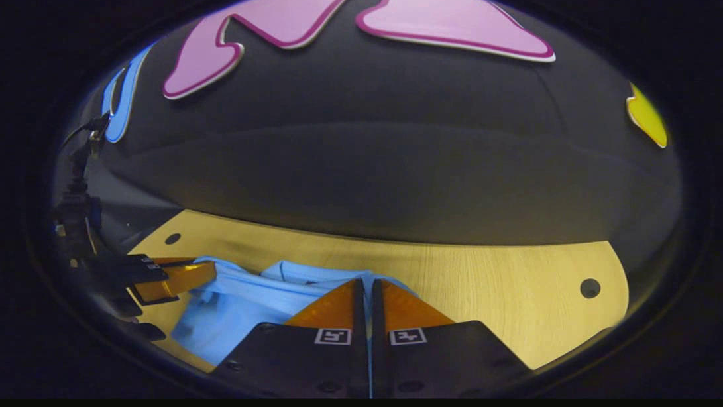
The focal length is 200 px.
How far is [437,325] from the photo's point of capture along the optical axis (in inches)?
2.92

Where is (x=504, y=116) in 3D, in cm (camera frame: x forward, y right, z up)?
(12.0, 12.3, 8.7)

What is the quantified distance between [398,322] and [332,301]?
0.043m

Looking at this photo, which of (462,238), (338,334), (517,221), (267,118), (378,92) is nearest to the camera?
(338,334)

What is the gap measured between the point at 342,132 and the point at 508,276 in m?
0.328

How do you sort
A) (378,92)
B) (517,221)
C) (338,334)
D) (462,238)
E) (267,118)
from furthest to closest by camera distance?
(462,238)
(517,221)
(267,118)
(378,92)
(338,334)

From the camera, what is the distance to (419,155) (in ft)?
0.584

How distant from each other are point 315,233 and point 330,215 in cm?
10.3

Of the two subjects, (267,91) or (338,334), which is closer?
(338,334)

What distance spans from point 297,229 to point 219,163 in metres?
0.203

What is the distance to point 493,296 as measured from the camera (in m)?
0.205

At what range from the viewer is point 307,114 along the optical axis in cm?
16.1

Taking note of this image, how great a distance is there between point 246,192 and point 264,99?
18.3 centimetres

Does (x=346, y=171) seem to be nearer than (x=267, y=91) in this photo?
No

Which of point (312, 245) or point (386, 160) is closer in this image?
point (386, 160)

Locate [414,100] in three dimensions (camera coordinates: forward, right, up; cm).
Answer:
(13.5, 4.2, 9.3)

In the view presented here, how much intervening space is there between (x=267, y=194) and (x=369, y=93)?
21.7 centimetres

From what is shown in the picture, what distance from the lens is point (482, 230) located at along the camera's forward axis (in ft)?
0.840

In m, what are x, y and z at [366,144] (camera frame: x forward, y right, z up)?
(0.180, 0.005, 0.062)

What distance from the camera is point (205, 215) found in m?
0.446

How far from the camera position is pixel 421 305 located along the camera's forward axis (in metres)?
0.099

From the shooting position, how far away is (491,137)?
141 mm

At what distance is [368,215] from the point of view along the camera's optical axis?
270 mm
